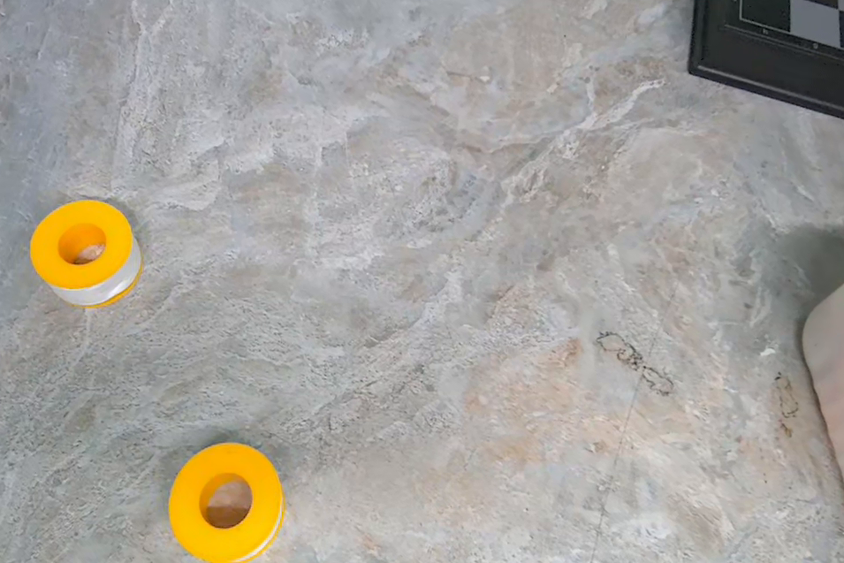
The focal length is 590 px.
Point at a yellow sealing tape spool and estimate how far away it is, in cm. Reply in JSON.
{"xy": [232, 461], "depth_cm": 33.1}
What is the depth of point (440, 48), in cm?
48.6
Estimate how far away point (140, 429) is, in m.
0.357
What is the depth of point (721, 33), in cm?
46.6
